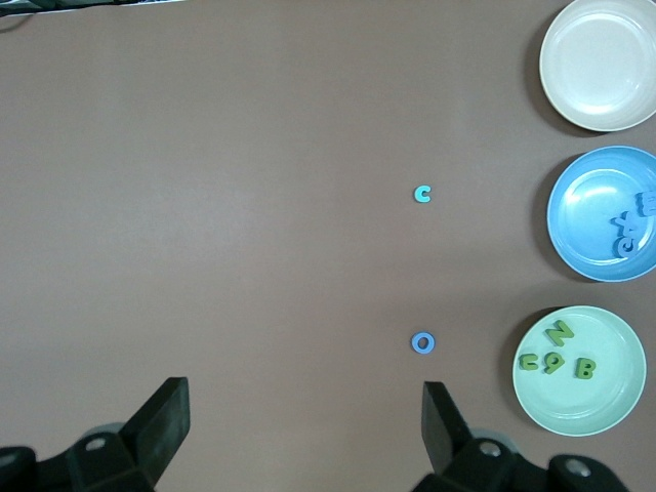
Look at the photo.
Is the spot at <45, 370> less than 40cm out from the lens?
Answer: no
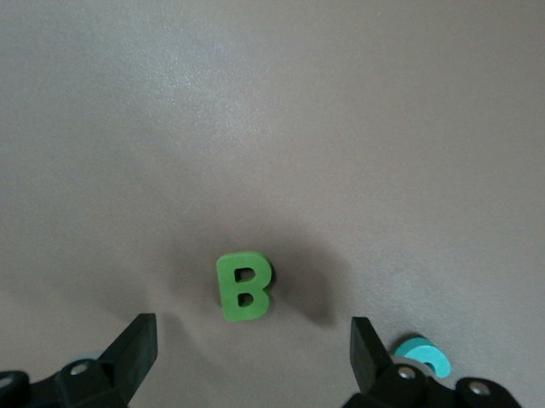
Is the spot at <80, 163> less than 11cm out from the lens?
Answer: no
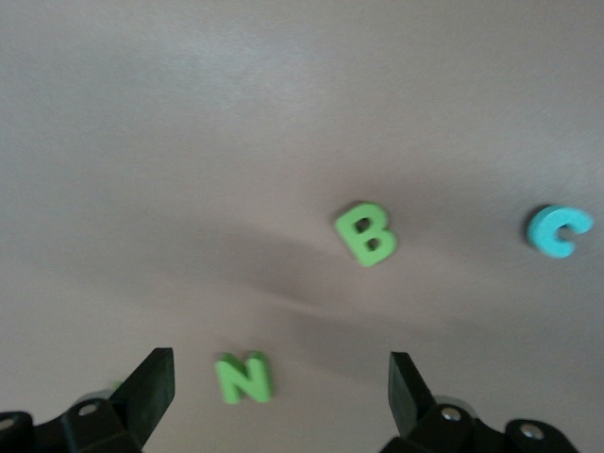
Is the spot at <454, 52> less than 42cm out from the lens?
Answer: yes
